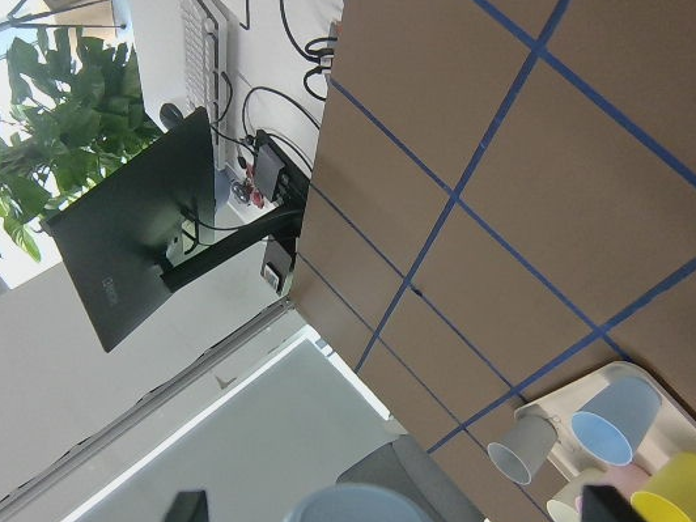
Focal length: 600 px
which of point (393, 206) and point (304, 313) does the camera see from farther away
Point (304, 313) is farther.

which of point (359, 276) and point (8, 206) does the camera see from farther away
Point (8, 206) is farther.

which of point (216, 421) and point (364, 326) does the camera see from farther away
Point (216, 421) is farther.

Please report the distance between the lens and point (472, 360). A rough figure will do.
Estimated at 1.0 m.

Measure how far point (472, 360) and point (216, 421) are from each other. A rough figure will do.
approx 1.7 m

